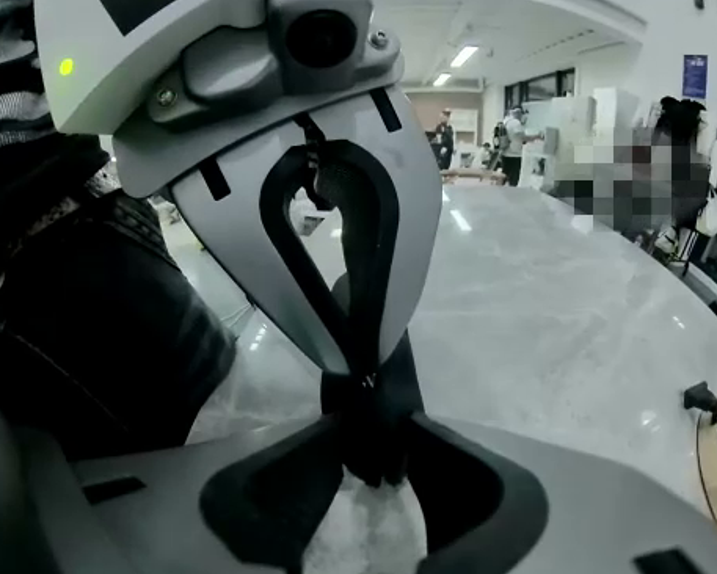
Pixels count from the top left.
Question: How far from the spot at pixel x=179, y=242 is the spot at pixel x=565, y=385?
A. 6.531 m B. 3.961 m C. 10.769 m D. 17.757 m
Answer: B. 3.961 m

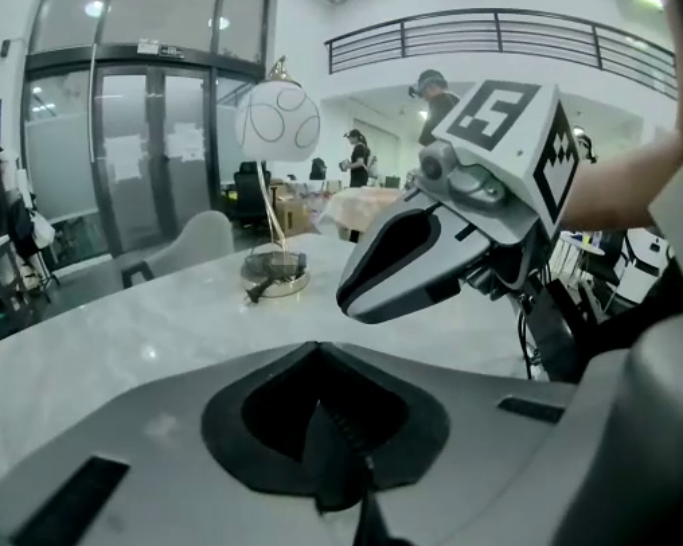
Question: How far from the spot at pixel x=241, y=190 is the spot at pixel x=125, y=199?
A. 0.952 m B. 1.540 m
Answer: B. 1.540 m

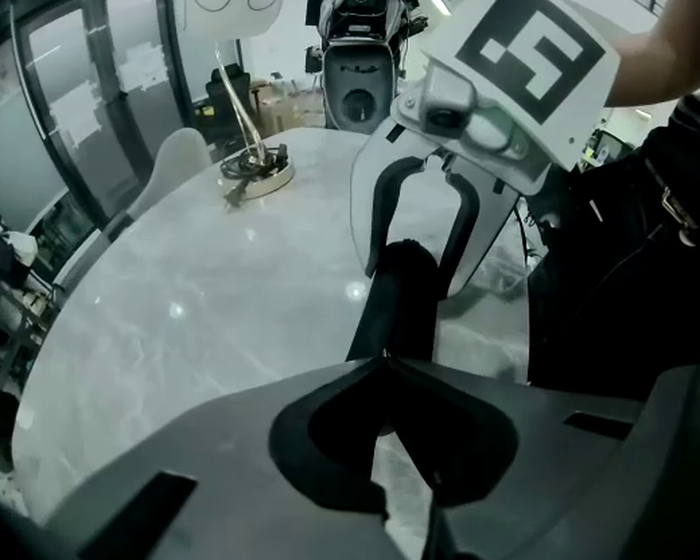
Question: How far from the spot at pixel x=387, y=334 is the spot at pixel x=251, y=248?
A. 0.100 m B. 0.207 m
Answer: B. 0.207 m

